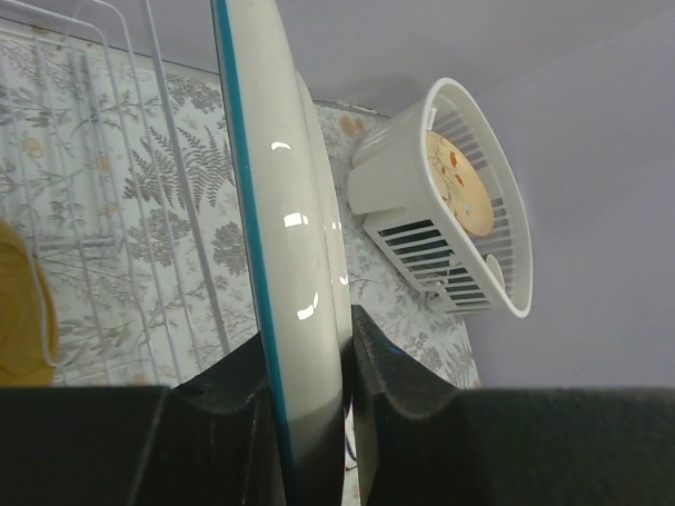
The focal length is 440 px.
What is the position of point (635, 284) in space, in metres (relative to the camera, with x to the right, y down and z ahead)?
(0.533, 0.056, 0.780)

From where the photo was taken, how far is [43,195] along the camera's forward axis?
0.358 m

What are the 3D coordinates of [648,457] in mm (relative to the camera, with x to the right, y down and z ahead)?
(22, 14, 31)

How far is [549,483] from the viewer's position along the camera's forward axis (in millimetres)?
30

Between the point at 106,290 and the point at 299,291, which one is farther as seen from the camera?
the point at 106,290

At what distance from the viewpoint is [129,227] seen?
0.410 meters

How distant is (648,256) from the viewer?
76.5cm

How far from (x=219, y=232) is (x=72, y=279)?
164 millimetres

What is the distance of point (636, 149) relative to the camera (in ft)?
2.497

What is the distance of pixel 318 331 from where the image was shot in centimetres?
8.3

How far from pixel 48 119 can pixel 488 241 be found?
77.8 centimetres

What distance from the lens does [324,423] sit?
0.082 m

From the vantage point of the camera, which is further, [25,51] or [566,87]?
[566,87]

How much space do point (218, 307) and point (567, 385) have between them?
2.437 feet

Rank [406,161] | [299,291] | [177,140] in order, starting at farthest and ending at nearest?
[406,161] → [177,140] → [299,291]

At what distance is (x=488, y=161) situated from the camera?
0.871 m

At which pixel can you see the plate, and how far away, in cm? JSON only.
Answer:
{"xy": [288, 210], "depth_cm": 7.9}

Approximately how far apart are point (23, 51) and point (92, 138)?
8.6 cm
